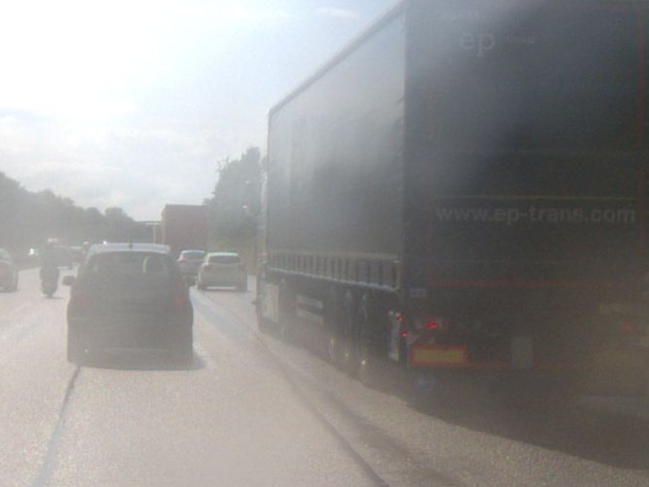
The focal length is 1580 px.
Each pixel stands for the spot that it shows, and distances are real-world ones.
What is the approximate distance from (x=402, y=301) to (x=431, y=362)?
66 centimetres

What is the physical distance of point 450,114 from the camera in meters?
15.1

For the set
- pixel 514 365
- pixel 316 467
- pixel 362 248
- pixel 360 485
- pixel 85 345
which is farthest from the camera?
pixel 85 345

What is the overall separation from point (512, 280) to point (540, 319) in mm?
526

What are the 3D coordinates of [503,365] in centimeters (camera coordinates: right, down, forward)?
(170, 111, 1543)

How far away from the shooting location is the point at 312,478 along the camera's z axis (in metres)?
10.6

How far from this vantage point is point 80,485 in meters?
10.0

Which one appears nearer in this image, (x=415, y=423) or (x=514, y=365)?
(x=415, y=423)

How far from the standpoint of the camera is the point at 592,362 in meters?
15.6

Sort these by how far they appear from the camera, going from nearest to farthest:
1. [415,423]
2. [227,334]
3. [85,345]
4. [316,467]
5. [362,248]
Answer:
[316,467] → [415,423] → [362,248] → [85,345] → [227,334]

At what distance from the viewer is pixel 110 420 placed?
1423 cm

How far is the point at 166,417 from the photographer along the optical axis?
1434 cm

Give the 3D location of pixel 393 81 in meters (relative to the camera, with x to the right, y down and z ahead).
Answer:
(0.65, -1.48, 15.32)

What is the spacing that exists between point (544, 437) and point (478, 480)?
266cm

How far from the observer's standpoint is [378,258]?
677 inches

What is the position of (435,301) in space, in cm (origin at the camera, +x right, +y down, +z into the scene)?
(105, 53, 1536)

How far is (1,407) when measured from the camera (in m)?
14.9

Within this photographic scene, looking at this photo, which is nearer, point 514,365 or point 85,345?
point 514,365

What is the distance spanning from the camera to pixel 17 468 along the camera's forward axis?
35.7 feet

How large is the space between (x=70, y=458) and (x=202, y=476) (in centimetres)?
117

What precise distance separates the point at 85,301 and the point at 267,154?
987 cm

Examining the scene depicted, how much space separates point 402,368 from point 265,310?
14763 millimetres

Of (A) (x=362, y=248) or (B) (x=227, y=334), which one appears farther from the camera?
(B) (x=227, y=334)
